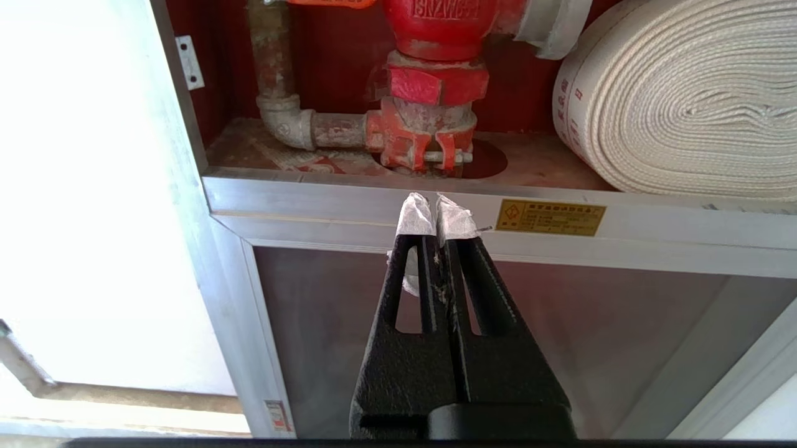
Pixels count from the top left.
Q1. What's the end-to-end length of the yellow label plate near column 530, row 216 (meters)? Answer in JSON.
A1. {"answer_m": 0.093}

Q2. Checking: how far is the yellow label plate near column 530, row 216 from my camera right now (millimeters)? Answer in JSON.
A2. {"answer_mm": 370}

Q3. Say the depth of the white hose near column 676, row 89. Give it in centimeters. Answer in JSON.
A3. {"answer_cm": 34.1}

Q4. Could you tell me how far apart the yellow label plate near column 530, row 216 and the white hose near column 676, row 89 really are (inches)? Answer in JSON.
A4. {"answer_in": 6.3}

